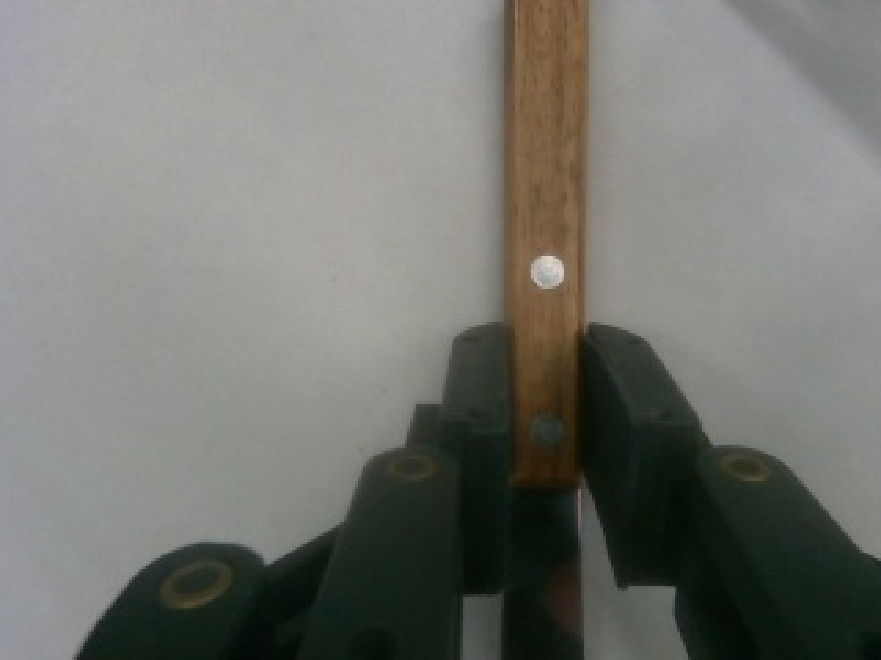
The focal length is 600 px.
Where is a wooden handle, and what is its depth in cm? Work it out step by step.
Pixel: (543, 70)
Opposite edges: (507, 243), (582, 243)
Apparent size = 582 - 507 = 75 px
True size ≈ 1.1 cm
Depth = focal length · true size / apparent size = 600 · 1.1 / 75 = 8.8 cm
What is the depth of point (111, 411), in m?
0.111
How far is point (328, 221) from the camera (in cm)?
11.7
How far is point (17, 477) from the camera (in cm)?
10.9
